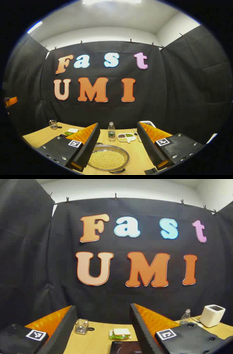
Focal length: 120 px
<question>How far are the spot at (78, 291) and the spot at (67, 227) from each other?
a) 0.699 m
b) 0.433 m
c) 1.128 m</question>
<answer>a)</answer>
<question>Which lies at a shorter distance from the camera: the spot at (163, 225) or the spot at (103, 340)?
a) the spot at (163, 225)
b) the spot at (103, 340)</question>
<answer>b)</answer>
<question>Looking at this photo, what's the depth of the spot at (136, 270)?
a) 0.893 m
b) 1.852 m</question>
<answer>a)</answer>
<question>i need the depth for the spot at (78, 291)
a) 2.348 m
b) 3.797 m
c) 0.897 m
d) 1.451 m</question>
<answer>c)</answer>
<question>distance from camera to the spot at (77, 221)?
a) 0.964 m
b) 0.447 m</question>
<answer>a)</answer>
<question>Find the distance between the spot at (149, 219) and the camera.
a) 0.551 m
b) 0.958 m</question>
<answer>b)</answer>
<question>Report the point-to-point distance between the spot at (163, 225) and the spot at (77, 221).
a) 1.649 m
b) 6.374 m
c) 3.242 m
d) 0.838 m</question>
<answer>d)</answer>
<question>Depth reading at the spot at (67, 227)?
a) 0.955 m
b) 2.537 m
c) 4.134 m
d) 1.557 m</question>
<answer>a)</answer>
